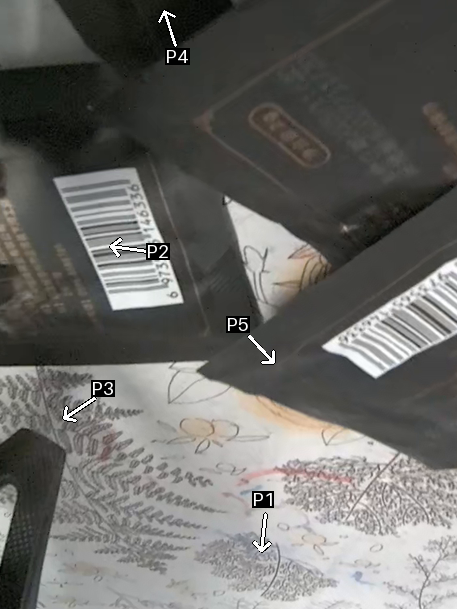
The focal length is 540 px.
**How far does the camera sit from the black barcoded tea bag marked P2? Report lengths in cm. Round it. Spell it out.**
twelve centimetres

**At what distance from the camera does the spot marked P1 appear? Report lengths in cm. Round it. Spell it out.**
twenty-four centimetres

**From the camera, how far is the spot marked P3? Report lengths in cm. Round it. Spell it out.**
nineteen centimetres

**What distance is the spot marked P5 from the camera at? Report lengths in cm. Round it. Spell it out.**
twelve centimetres

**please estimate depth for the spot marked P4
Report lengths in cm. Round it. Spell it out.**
seven centimetres

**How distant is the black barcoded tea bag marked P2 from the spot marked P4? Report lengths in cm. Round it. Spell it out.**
six centimetres

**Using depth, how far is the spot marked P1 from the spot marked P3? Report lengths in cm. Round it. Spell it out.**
ten centimetres

